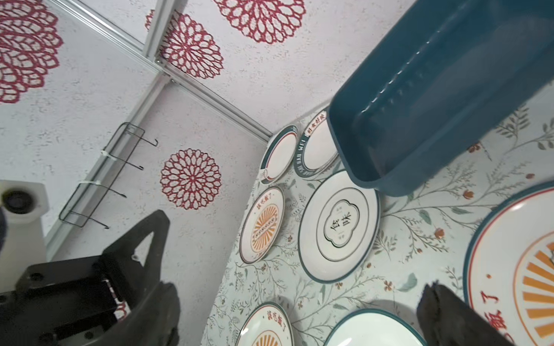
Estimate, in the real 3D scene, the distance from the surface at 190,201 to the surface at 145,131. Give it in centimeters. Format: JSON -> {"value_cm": 22.0}
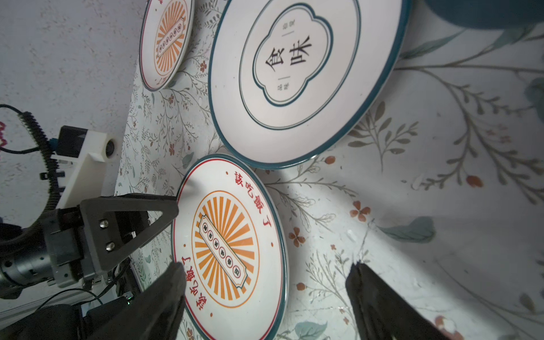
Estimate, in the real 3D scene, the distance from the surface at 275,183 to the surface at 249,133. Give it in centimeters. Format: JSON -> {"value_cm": 5.1}
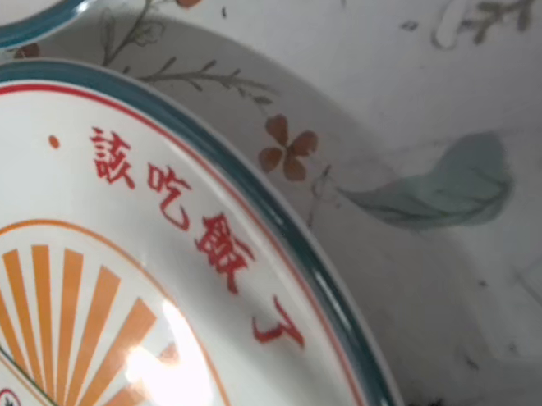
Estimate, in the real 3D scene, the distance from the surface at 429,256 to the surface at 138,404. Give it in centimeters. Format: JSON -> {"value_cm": 7.3}
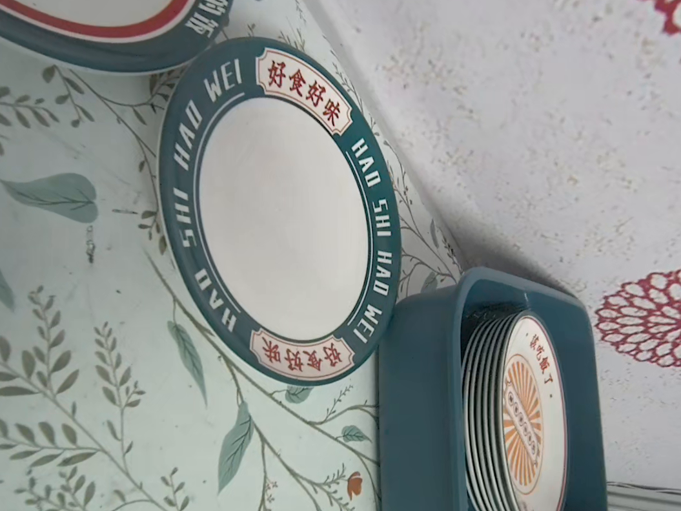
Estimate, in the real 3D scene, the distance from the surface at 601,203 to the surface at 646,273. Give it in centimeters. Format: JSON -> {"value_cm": 10.1}
